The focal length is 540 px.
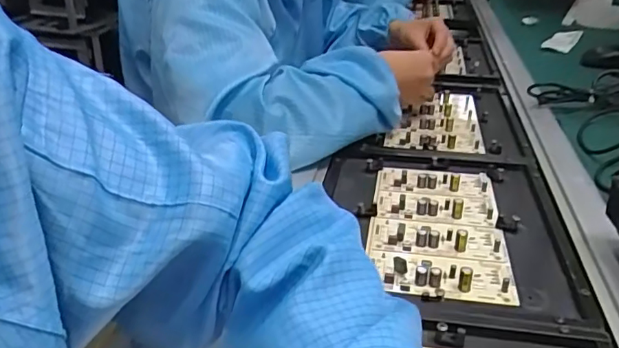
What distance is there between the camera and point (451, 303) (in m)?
0.429

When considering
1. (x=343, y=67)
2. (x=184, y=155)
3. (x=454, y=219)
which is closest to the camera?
(x=184, y=155)

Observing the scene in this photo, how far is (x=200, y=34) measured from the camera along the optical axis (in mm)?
635

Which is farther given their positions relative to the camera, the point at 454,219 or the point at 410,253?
the point at 454,219

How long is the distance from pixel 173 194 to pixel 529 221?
402 millimetres

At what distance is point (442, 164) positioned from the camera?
65.5 cm

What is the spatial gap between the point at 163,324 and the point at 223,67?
0.371 metres

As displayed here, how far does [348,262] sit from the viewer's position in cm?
27.4

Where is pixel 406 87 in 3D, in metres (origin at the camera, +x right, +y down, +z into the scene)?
(0.136, -0.123, 0.757)

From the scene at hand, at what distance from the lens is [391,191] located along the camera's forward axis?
1.975ft

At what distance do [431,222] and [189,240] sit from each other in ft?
1.144

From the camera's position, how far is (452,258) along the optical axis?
48.6 centimetres

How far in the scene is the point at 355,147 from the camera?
0.683 metres

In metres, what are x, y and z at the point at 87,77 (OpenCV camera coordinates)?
(-0.111, -0.048, 0.268)

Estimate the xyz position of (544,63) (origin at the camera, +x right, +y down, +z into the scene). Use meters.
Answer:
(0.532, -0.250, 1.215)

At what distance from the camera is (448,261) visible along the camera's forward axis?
1.572ft

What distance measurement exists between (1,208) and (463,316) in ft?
1.082

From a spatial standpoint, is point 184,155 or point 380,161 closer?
point 184,155

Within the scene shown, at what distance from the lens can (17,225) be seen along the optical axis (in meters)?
0.197

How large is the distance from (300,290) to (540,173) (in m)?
0.451

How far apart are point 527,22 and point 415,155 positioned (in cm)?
105.1

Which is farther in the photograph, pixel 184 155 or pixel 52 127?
pixel 184 155

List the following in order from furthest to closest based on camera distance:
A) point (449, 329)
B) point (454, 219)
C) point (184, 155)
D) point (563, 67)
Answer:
1. point (563, 67)
2. point (454, 219)
3. point (449, 329)
4. point (184, 155)
